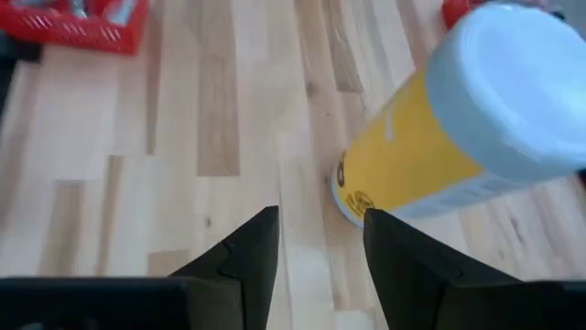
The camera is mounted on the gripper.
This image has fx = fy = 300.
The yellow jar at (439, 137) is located 105mm from the end effector's fingertips.
